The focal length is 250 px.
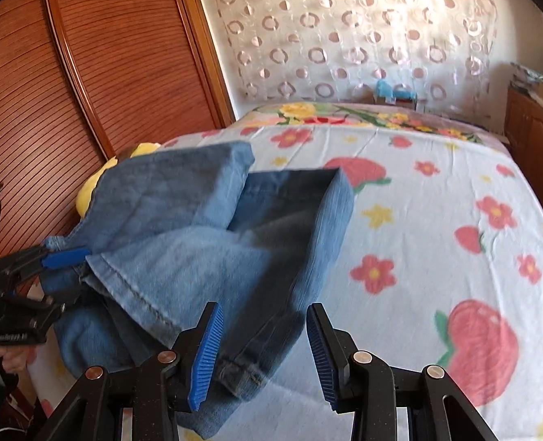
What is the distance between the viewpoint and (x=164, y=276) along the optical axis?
0.539 ft

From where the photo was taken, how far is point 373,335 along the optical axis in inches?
5.99

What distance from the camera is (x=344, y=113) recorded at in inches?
46.99

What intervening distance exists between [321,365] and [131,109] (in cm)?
107.8

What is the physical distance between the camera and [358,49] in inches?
59.56

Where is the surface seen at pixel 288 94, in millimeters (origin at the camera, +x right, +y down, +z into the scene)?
(154, -1086, 1994)

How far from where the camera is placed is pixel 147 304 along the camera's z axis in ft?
0.485

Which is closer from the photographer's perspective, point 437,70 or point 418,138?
point 418,138

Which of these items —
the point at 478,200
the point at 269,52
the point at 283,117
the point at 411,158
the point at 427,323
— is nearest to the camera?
the point at 427,323

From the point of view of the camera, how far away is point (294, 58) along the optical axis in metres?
1.746

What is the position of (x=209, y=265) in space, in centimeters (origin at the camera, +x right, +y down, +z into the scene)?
(-4.4, 3.1, 17.5)

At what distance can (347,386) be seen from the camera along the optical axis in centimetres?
6.5

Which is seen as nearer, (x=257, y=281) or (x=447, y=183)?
(x=257, y=281)

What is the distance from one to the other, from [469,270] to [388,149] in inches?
8.68

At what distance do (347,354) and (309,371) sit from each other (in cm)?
8.0

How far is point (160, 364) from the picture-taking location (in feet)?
0.217

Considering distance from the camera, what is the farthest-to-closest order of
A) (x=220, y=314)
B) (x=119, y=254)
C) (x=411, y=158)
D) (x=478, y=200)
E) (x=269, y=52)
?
(x=269, y=52), (x=411, y=158), (x=478, y=200), (x=119, y=254), (x=220, y=314)

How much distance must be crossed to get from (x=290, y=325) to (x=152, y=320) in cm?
8.9

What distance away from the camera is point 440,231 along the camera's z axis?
20.9cm

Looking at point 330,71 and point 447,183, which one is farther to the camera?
point 330,71

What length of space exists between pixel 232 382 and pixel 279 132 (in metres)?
0.405

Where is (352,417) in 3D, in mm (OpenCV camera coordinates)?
(49, 112, 109)

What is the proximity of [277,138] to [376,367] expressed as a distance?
0.396 meters
